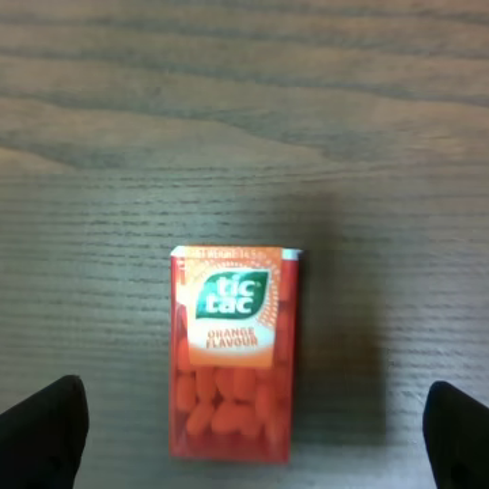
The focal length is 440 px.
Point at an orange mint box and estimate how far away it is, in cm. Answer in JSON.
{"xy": [232, 280], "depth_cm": 12.9}
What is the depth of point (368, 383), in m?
0.137
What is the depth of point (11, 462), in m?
0.074
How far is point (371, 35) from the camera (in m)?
0.140
